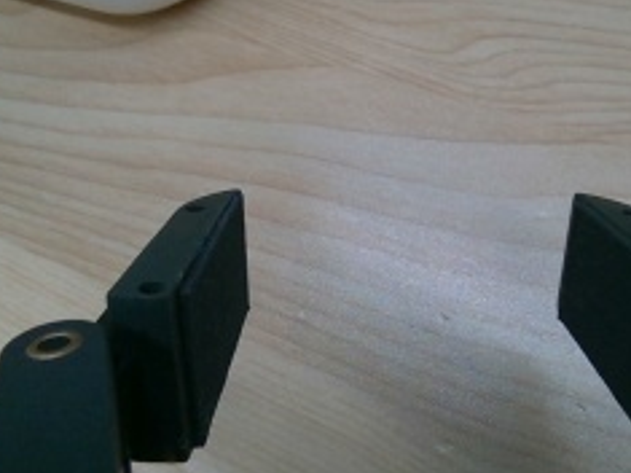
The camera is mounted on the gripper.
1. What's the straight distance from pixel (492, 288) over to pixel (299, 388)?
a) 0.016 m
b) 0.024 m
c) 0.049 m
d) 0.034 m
c
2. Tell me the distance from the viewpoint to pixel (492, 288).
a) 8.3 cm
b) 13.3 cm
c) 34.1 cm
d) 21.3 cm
b
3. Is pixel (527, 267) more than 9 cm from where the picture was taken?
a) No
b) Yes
b
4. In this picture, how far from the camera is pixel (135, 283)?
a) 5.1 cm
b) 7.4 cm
b
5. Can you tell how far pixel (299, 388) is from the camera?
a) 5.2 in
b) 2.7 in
a
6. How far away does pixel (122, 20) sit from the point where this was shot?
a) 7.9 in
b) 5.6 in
a
